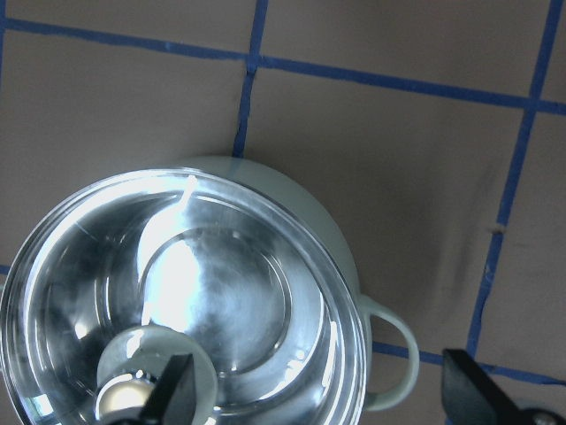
Operator: Find the distance between point <273, 359> and the camera.
A) 57.0 cm B) 34.6 cm
Robot: B) 34.6 cm
Operator: Which is more close to camera, point <86, 193> or point <164, 22>?
A) point <86, 193> B) point <164, 22>
Robot: A) point <86, 193>
Operator: I'd like the distance from the camera to point <80, 397>.
A) 30.1 cm B) 51.7 cm C) 88.9 cm D) 17.5 cm
Robot: A) 30.1 cm
Operator: Could you estimate how far point <363, 293> is from the camera?
A) 26.0 cm B) 37.9 cm
Robot: B) 37.9 cm
Operator: From this vantage point, how far off is point <514, 189>?
A) 16.4 cm B) 7.6 cm C) 35.3 cm D) 76.1 cm
Robot: C) 35.3 cm
Operator: So how far away from us is point <188, 232> in this picture?
A) 57.9 cm B) 34.2 cm
Robot: B) 34.2 cm
